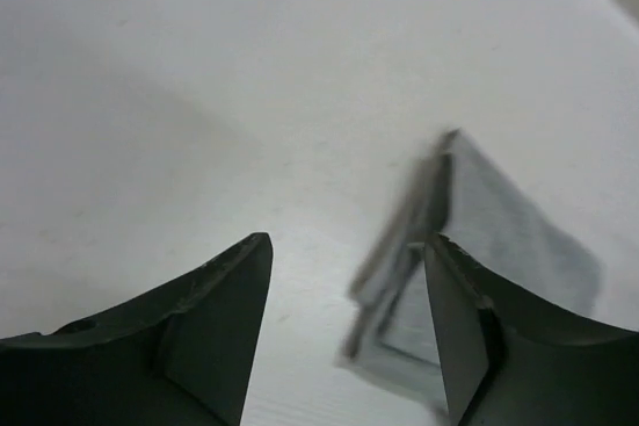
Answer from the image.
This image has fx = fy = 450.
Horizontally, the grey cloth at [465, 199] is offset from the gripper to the right.
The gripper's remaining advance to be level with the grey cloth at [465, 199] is 11.1 cm.
